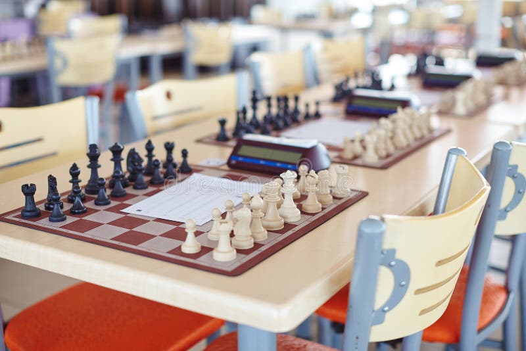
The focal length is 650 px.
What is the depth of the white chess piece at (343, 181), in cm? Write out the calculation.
Edges: (345, 165), (340, 198)
True size ≈ 7.4 cm
Size in the image = √((345 − 340)² + (198 − 165)²) = 33 px
Depth = focal length × true size / size in the image = 650 × 7.4 / 33 = 145.8 cm
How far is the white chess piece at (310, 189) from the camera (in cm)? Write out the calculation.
Edges: (312, 170), (311, 213)
True size ≈ 8.8 cm
Size in the image = √((312 − 311)² + (213 − 170)²) = 43 px
Depth = focal length × true size / size in the image = 650 × 8.8 / 43 = 133.0 cm
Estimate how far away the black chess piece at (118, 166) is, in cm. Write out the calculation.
Edges: (112, 145), (112, 187)
True size ≈ 9.6 cm
Size in the image = 187 − 145 = 42 px
Depth = focal length × true size / size in the image = 650 × 9.6 / 42 = 148.6 cm
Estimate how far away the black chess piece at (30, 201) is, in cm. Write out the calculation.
Edges: (30, 183), (30, 218)
True size ≈ 7.0 cm
Size in the image = 218 − 183 = 35 px
Depth = focal length × true size / size in the image = 650 × 7.0 / 35 = 130.0 cm
